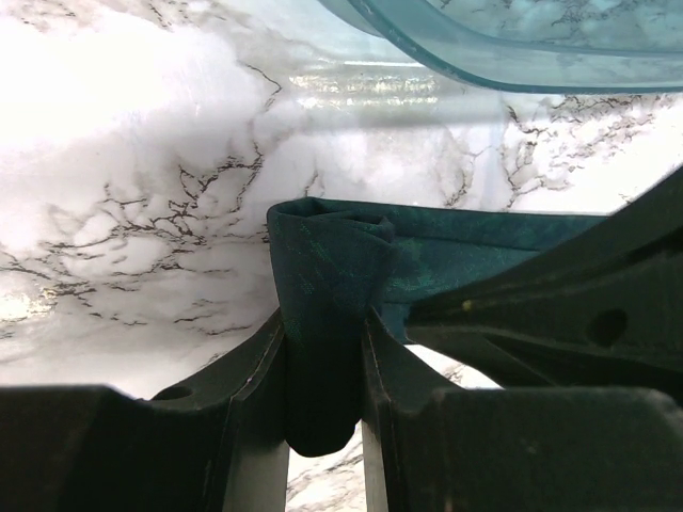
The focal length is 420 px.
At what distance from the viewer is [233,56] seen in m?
0.146

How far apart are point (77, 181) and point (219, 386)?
99 millimetres

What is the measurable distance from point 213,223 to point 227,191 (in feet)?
0.043

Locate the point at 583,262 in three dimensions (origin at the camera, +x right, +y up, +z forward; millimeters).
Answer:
(55, 0, 96)

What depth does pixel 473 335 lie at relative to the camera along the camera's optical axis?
0.121 m

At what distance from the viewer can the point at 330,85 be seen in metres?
0.164

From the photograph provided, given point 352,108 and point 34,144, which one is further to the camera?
point 352,108

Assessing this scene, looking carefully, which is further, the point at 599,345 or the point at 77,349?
the point at 77,349

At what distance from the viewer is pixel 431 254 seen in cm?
19.9

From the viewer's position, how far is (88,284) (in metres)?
0.145

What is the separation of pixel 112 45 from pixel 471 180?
0.521 ft

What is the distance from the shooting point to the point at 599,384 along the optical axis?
10.5 centimetres

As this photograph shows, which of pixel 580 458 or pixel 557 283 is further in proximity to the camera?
pixel 557 283

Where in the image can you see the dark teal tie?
(320, 267)

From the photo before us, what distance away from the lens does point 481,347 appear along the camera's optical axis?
0.126m

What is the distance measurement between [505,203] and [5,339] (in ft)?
0.731

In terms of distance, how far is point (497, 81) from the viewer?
0.324 ft

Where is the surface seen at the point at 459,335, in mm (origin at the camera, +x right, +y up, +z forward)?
(34, -22, 125)
